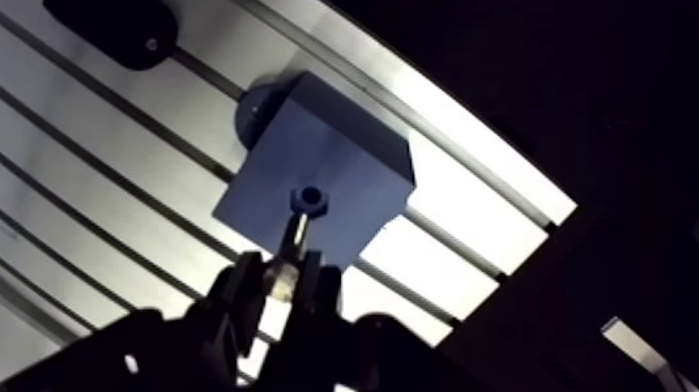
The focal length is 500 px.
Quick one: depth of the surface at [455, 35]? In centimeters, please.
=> 113.4 cm
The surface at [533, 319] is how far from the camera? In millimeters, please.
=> 1516 mm
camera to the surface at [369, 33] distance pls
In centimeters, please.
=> 27.9 cm
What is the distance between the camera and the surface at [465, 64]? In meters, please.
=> 1.166 m
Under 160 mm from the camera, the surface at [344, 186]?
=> No
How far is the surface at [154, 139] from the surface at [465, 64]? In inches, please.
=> 39.0 in
